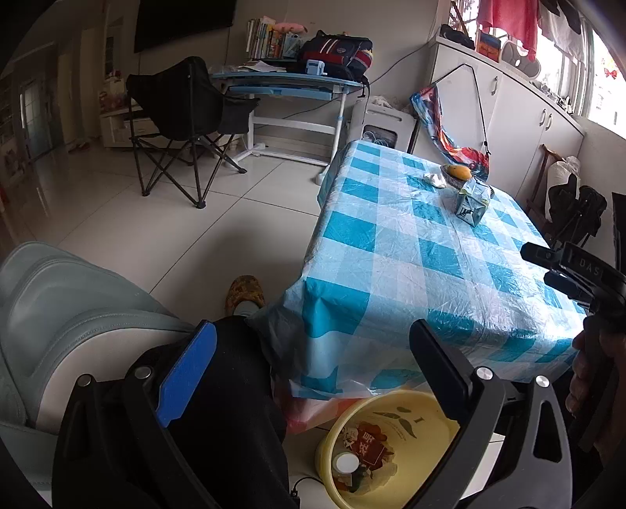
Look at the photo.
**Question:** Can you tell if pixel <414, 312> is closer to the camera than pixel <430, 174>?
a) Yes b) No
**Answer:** a

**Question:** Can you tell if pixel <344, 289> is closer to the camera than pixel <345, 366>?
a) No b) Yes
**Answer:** b

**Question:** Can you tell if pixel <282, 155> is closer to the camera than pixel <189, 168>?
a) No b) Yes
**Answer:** a

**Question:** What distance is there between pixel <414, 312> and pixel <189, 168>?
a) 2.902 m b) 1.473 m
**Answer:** b

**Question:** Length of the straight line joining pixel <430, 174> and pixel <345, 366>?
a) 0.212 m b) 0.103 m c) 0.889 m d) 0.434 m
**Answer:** d

